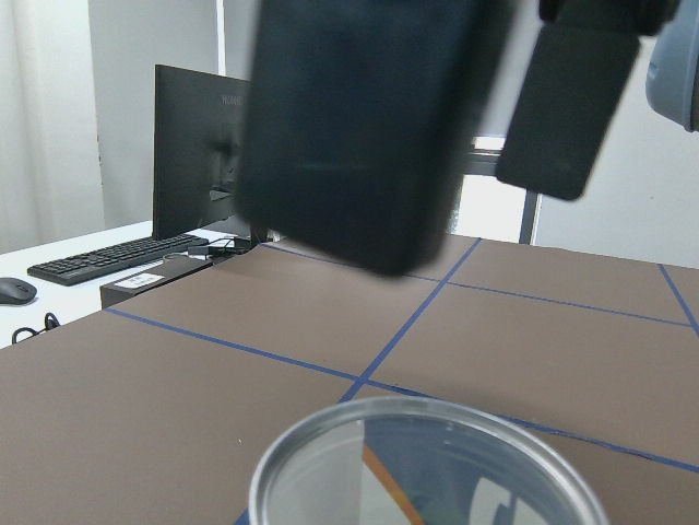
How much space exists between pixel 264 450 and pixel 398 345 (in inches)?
10.36

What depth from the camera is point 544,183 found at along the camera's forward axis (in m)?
0.126

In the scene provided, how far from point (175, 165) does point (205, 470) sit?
2.229ft

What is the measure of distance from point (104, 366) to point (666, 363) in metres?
0.694

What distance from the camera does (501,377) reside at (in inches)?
23.50

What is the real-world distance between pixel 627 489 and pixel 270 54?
49.2cm

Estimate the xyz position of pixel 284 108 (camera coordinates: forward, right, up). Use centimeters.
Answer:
(5.5, -0.7, 1.7)

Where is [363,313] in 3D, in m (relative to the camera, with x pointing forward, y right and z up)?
(0.762, 0.020, -0.073)

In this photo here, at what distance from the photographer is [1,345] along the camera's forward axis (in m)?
0.805

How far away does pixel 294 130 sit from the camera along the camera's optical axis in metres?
0.055

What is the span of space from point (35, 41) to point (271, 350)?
2.096m

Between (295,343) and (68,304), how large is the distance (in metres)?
0.569

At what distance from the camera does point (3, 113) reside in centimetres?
206.7

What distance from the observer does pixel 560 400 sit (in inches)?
21.92

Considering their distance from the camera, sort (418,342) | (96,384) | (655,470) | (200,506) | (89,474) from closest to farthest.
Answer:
1. (200,506)
2. (89,474)
3. (655,470)
4. (96,384)
5. (418,342)

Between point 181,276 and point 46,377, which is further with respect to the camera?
point 181,276

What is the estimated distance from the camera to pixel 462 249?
1.147 metres

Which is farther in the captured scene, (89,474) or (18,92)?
(18,92)

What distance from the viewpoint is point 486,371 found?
61.0 centimetres

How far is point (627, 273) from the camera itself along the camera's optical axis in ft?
3.418

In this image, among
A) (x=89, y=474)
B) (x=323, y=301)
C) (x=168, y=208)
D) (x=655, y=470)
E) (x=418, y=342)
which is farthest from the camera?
(x=168, y=208)

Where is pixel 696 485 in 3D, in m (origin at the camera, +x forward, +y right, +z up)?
(0.435, 0.300, -0.191)

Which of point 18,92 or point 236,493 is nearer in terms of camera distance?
point 236,493
